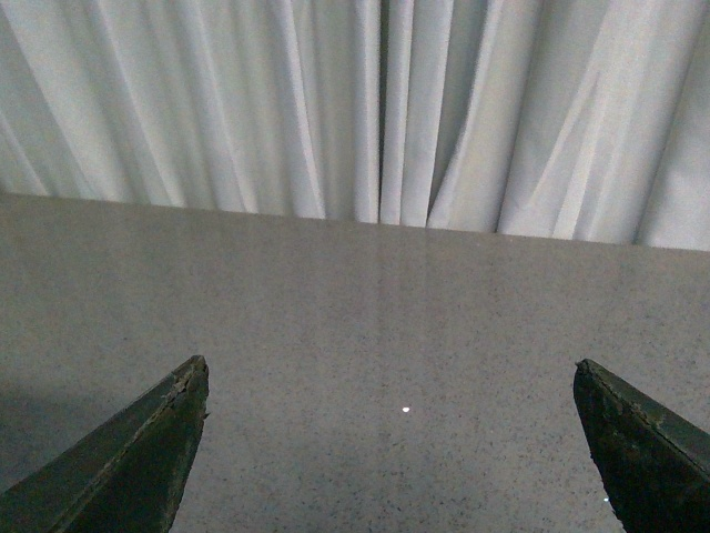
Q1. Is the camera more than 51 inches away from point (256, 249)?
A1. No

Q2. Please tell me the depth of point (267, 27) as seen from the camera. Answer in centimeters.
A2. 57.3 centimeters

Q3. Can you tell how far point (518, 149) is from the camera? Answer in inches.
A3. 22.0 inches

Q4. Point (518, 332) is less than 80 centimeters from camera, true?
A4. Yes

